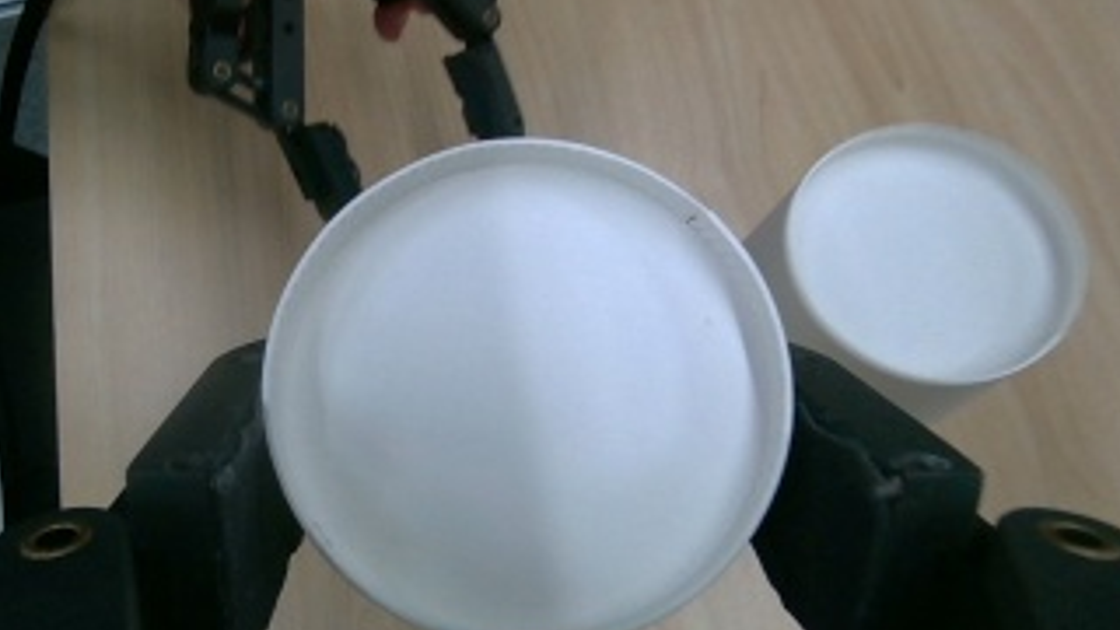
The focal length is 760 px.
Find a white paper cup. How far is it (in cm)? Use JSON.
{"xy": [530, 404], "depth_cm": 8.1}
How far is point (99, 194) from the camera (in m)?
0.38
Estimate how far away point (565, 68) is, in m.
0.37
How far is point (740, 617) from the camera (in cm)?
29.2
